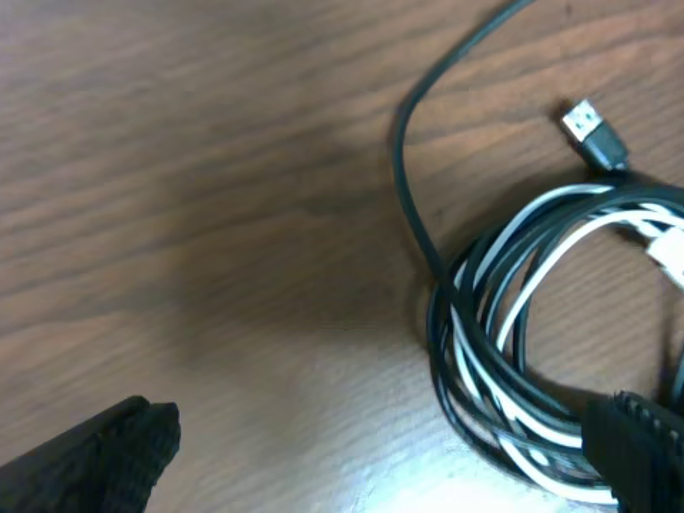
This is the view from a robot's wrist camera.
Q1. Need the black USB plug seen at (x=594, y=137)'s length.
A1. 3.2 cm

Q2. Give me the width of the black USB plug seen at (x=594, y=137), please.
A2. 1.6 cm

